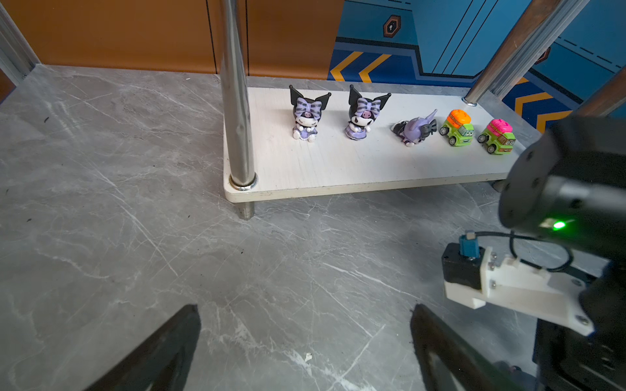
[INFO] range to the point at (130, 143) (cm): 33
[INFO] Euclidean the point at (118, 284)–the point at (428, 141) (cm): 44
[INFO] the point at (341, 276) depth from viewpoint (cm): 27
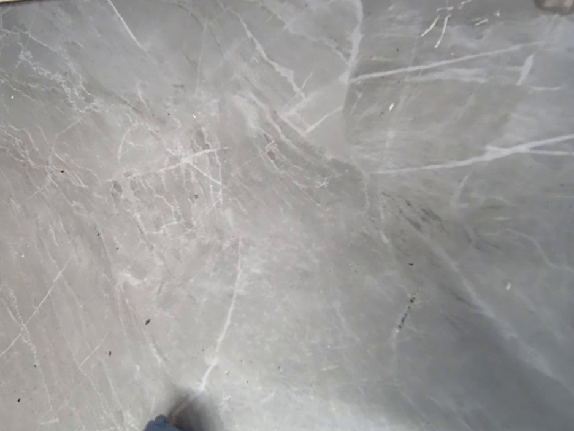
[INFO] range to the point at (201, 62) (cm): 20
[INFO] Euclidean the point at (105, 195)–the point at (87, 107) (cm): 5
[INFO] the point at (342, 295) depth from viewpoint (cm): 16
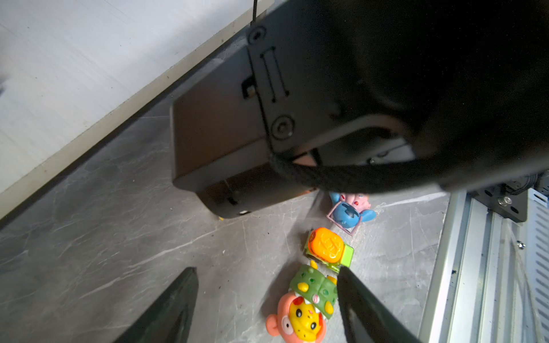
[INFO] range to the point at (112, 311) (cm): 17
[INFO] Euclidean the point at (112, 311)–the point at (278, 322) (cm): 14
[INFO] the point at (63, 305) depth from viewpoint (cm): 16
